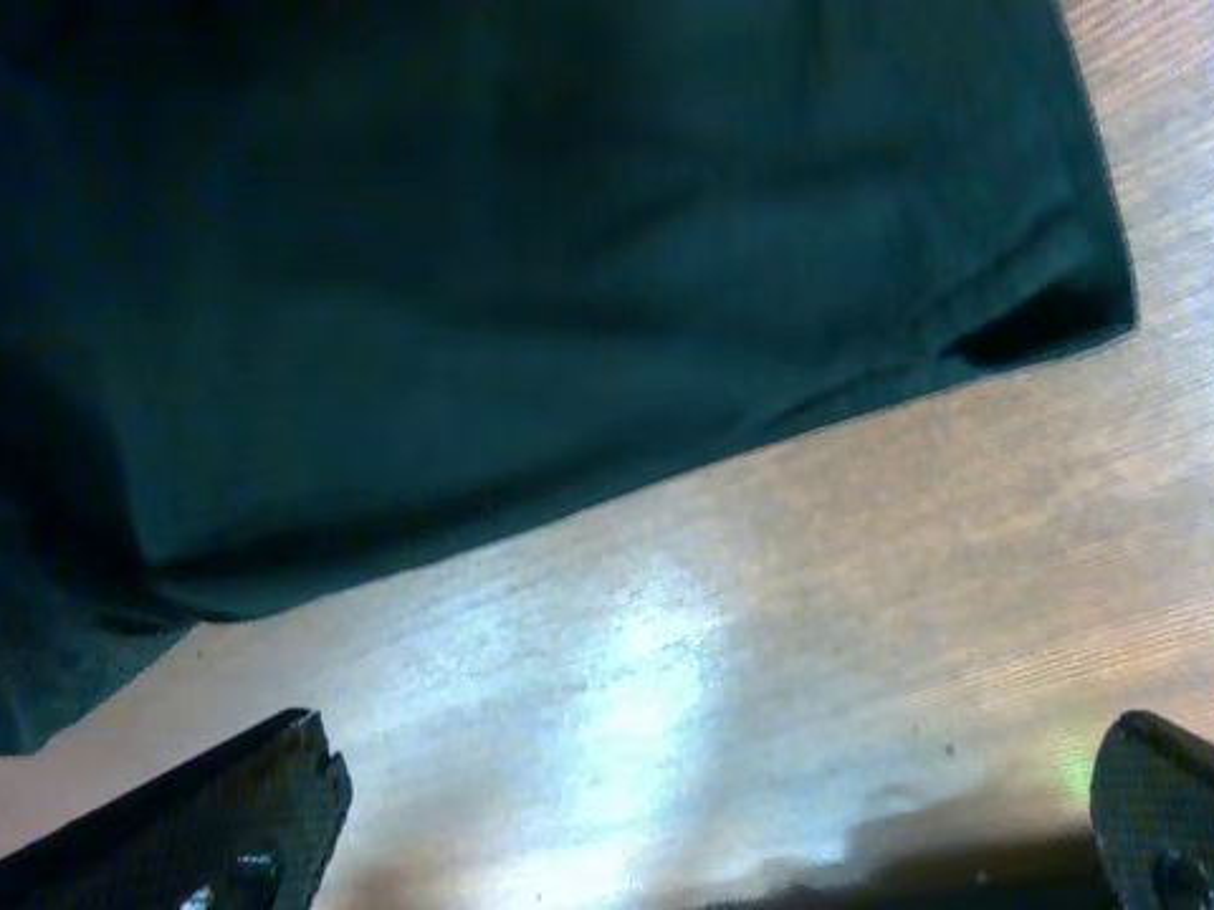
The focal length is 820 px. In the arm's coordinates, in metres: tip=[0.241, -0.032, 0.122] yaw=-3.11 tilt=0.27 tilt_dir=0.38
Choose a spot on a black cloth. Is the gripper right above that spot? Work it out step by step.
Black cloth: at (395, 269)
Where the gripper would land: (851, 346)
Offset right in the image: about -0.130 m
Offset up in the image: about 0.006 m
Image right, in the arm's axes = (cos(yaw), sin(yaw)) = (cos(-3.11), sin(-3.11)) = (-1.000, -0.032)
Image up, in the arm's axes = (-sin(yaw), cos(yaw)) = (0.032, -1.000)
Move = offset right * image right + offset up * image up = -0.130 * (-1.000, -0.032) + 0.006 * (0.032, -1.000) = (0.130, -0.002) m
Target = tip + move = (0.241, -0.032) + (0.130, -0.002) = (0.371, -0.034) m
Length of the move = sqrt(0.130^2 + (-0.002)^2) = 0.130 m
Lined up (within 0.02 m)? 0.130 >= 0.02, so no
